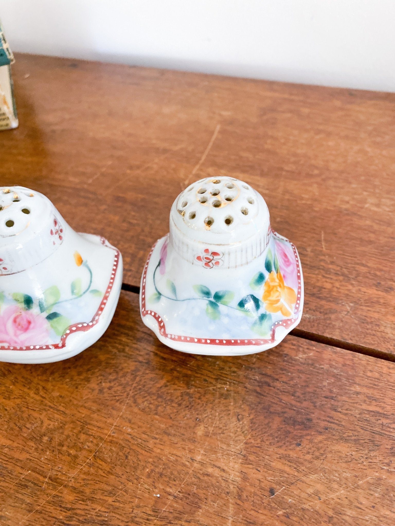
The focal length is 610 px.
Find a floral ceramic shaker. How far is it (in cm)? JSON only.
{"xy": [222, 274], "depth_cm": 21.7}
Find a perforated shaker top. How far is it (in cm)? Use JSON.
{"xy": [221, 221], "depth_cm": 20.6}
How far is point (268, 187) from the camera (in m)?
0.301
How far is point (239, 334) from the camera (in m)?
0.222
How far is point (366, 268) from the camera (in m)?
0.265
